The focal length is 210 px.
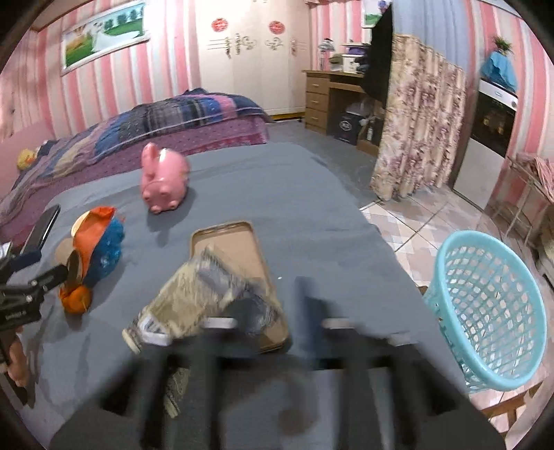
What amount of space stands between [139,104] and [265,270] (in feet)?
10.195

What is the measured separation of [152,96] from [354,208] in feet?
10.154

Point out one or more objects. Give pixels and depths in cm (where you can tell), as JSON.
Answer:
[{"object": "crinkled printed snack wrapper", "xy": [194, 297], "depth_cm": 10.9}, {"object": "turquoise mesh basket", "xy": [491, 311]}]

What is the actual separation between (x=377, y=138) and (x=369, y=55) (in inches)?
30.28

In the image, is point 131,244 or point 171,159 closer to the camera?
point 131,244

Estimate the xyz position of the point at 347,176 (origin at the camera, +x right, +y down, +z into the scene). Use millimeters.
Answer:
(491, -358, 1414)

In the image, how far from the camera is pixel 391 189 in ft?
3.474

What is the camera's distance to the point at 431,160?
3.578 ft

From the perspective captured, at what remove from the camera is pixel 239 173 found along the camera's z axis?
14.01 inches

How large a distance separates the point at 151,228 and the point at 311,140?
2059 millimetres

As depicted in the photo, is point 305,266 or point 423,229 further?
point 423,229

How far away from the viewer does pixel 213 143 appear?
1113mm

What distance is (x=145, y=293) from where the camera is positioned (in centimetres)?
18.3

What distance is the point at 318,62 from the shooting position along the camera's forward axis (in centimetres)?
218.1

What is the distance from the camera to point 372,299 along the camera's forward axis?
7.06 inches

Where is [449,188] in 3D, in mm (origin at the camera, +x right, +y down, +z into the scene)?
(1462, -331, 1359)

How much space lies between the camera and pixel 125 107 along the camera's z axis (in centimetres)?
196.8

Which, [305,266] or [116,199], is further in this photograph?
[116,199]
